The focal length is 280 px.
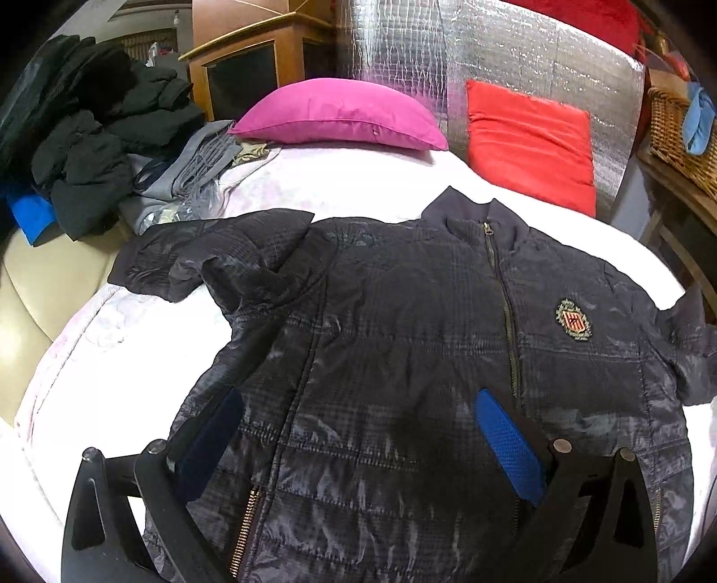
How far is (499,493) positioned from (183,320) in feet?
1.042

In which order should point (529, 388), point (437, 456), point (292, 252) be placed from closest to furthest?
point (437, 456) < point (529, 388) < point (292, 252)

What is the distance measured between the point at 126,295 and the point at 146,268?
0.058m

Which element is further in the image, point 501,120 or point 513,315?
point 501,120

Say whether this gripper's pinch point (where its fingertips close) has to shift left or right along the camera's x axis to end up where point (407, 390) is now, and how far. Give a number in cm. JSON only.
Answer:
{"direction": "right", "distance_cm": 3.4}

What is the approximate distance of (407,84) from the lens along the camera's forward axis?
0.623 m

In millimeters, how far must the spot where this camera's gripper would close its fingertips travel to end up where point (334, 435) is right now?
57

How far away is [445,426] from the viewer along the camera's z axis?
0.164 meters

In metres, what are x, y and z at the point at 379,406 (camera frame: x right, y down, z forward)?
(0.014, 0.065, 0.176)

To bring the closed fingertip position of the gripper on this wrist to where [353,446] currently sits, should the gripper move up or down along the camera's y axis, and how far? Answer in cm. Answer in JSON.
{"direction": "down", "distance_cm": 5.1}

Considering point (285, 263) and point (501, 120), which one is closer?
point (285, 263)

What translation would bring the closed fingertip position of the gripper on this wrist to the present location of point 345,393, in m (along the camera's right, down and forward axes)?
(-0.008, 0.023, 0.053)

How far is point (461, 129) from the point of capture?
660mm

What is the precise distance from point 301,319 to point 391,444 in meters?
0.124

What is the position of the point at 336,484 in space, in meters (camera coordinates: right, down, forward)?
(-0.013, 0.104, 0.139)

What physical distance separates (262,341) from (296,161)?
0.378 metres

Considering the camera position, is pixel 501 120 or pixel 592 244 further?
pixel 501 120

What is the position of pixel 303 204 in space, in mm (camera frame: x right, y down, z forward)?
(-95, -180, 449)

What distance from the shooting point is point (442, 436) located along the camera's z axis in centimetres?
15.9

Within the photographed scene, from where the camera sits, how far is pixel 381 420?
0.169 metres

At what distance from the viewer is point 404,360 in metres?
0.202

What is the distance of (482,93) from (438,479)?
2.833 ft

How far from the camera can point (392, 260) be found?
28.9 cm

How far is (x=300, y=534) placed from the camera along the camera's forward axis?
0.382ft

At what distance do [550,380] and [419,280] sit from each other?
0.155 m

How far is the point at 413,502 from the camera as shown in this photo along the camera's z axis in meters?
0.130

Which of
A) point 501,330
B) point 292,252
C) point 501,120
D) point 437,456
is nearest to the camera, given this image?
point 437,456
